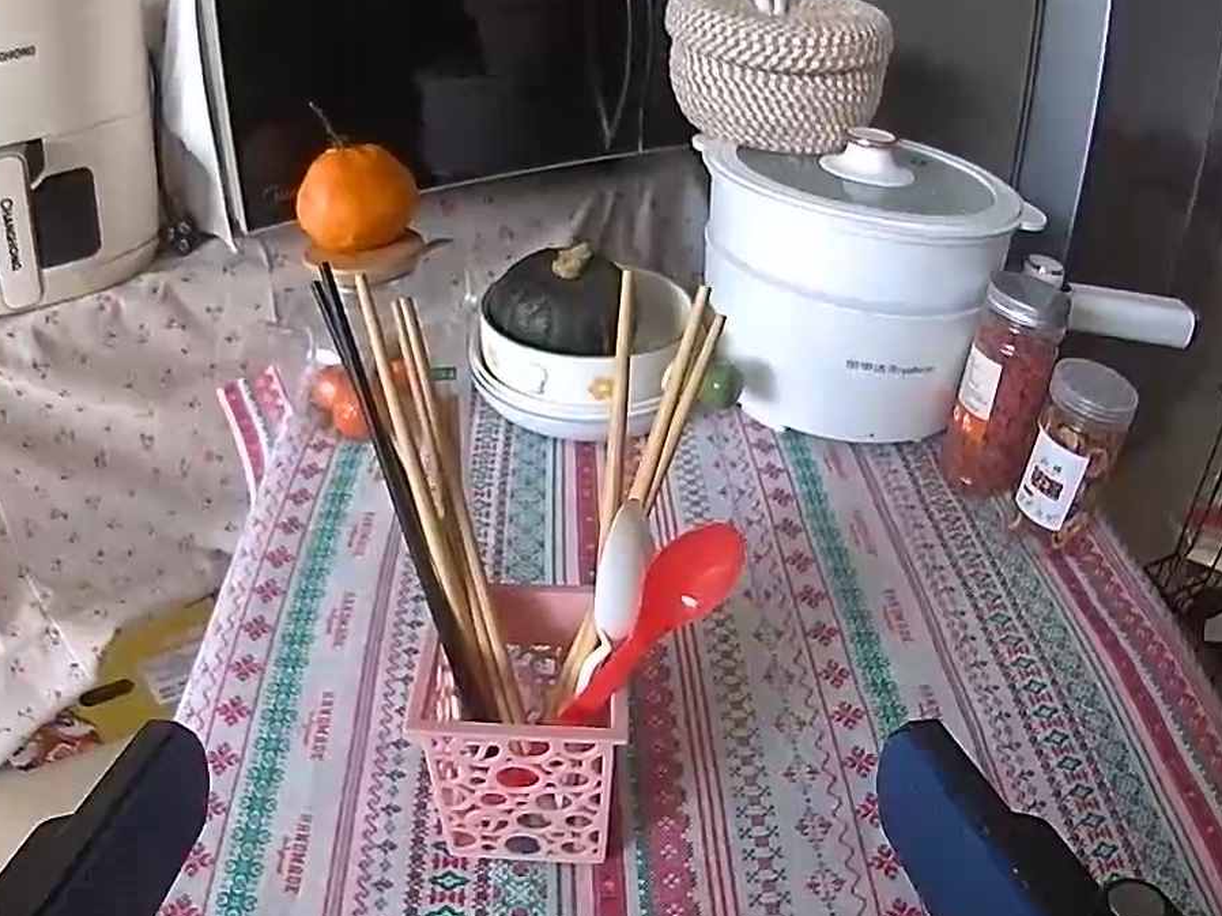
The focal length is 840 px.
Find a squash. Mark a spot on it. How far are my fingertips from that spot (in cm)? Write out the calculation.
Where the fingertips would meet: at (546, 710), depth ≈ 13.1 cm
Squash: at (554, 301), depth ≈ 54.6 cm
Forward = object depth − fingertip depth = 54.6 − 13.1 = 41.5 cm
Right of the fingertips ≈ 0.5 cm
Down from the fingertips ≈ -16.2 cm
Straight-line distance = √(forward² + right² + down²) = √(41.5² + 0.5² + (-16.2)²) = 44.6 cm
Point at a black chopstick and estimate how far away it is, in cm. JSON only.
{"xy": [471, 689], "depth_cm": 32.1}
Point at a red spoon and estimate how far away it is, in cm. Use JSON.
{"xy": [690, 579], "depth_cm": 27.1}
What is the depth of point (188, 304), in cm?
64.5
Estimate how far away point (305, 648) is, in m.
0.433
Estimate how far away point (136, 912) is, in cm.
8.2
